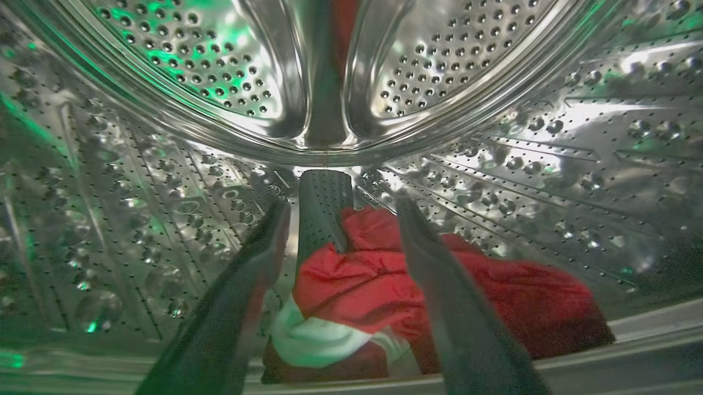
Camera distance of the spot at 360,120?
about 33.3 cm
